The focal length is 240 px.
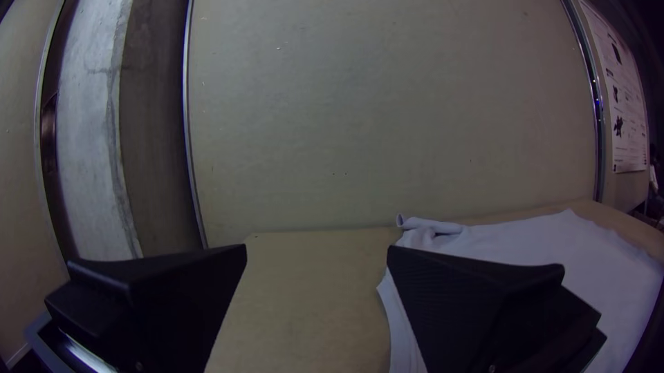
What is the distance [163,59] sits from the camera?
0.483 meters

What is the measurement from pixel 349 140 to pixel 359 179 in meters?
0.096

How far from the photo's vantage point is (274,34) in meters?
0.507

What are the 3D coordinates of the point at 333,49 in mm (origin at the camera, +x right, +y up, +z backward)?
(40, 338, -504)

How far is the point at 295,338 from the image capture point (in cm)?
22.2

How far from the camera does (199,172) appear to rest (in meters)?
0.601

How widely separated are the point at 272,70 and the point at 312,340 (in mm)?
560

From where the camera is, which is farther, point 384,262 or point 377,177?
point 377,177

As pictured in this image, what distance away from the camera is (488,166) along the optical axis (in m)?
0.516

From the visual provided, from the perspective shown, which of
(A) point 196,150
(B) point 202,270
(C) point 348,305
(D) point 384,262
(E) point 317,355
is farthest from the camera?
(A) point 196,150

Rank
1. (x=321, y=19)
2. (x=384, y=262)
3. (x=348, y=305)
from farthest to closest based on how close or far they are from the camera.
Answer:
(x=321, y=19) → (x=384, y=262) → (x=348, y=305)

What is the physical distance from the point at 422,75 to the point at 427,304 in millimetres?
574

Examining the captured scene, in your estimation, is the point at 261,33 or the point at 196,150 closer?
the point at 261,33

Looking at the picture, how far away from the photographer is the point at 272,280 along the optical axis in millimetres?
341

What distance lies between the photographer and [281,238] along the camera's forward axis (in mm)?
504

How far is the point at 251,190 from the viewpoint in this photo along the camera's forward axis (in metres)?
0.596

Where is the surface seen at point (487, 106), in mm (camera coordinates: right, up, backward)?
(451, 221, -485)

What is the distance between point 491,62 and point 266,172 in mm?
689

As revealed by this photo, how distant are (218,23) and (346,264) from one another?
2.248ft

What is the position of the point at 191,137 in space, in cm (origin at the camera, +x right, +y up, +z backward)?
(-34.5, 14.4, -58.3)

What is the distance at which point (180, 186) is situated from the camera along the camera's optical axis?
59.7 cm

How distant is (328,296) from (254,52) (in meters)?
0.570

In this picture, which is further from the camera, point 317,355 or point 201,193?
point 201,193
